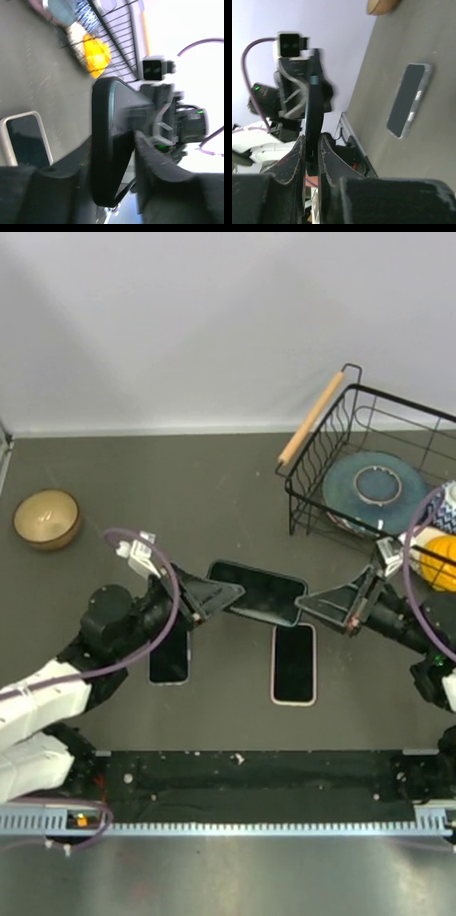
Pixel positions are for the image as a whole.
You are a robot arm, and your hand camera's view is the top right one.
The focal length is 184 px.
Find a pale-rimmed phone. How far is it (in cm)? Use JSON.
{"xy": [409, 100], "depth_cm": 35.0}
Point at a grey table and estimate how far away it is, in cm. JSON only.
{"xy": [434, 149], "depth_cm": 27.8}
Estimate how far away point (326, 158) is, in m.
0.096
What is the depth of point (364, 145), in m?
0.540
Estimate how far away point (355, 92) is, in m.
0.744
